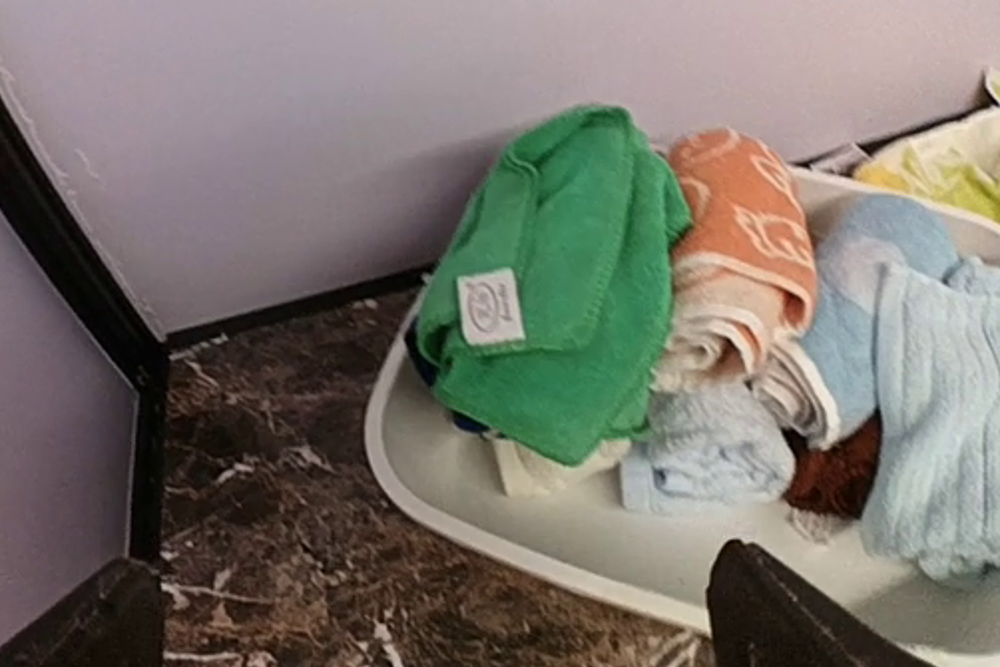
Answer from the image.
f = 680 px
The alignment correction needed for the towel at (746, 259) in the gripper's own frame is 141 mm right and 37 mm down.
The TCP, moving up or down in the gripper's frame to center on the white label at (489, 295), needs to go 52 mm down.
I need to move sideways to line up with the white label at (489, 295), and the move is 25 mm right.
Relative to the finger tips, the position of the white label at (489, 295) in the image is higher.
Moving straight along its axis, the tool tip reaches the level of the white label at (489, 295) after 190 mm.
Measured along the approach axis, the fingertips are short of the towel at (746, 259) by 191 mm.
